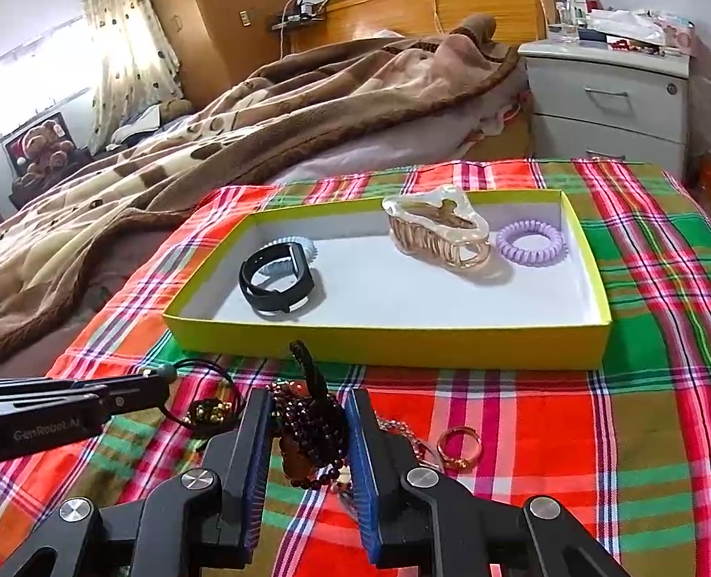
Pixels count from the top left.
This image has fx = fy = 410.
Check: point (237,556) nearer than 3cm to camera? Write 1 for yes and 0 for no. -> 0
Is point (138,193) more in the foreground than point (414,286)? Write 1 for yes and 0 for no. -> 0
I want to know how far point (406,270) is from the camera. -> 29.4cm
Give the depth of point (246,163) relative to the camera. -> 62.3cm
